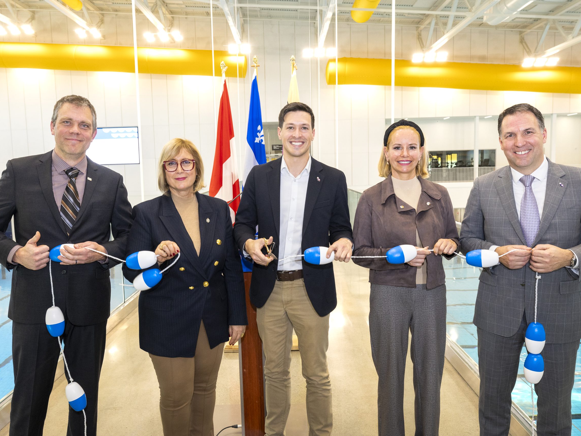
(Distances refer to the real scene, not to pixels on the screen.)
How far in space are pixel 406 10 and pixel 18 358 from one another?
407 inches

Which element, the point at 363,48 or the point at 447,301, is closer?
the point at 447,301

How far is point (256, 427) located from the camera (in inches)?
93.9

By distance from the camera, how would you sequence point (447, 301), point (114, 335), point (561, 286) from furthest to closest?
point (114, 335) > point (447, 301) > point (561, 286)

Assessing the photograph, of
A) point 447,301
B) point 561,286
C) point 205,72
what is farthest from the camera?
point 205,72

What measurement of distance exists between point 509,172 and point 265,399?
6.11ft

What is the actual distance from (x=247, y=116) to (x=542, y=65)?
28.6ft

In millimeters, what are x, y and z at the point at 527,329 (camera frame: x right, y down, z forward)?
(1053, 494, 1684)

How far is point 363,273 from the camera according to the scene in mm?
6702

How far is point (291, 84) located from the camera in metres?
4.96

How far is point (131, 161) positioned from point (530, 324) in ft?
35.0

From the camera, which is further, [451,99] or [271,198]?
[451,99]

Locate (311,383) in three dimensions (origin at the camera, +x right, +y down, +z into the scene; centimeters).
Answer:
(11, 92, 213)

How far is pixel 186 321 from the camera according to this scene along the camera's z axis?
72.8 inches

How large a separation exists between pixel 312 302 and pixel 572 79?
1298cm

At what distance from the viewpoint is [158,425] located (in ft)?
8.77

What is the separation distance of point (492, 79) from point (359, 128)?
13.4 ft

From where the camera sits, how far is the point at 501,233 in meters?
1.82

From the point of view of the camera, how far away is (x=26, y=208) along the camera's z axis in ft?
6.00

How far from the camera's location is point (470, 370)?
3027 mm

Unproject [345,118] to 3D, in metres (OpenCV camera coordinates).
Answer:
(1.63, -2.95, 11.36)

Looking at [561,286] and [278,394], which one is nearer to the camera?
[561,286]

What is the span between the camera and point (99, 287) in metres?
1.92
